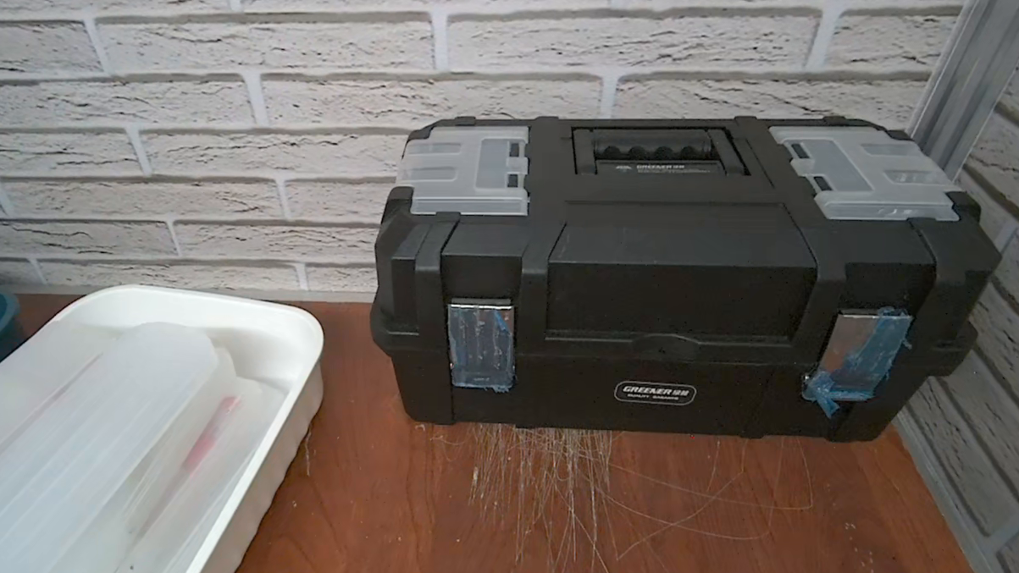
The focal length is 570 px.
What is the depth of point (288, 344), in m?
0.485
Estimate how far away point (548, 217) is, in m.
0.369
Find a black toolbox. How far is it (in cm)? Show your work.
Pixel: (677, 275)
Endpoints: (376, 260), (983, 284)
Size in pixels = √((983 - 376)² + (284 - 260)²) = 607 px
Actual size ≈ 38.2 cm
Distance from the camera = focal length · actual size / size in pixels = 570 · 38.2 / 607 = 35.9 cm
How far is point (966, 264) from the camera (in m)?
0.351
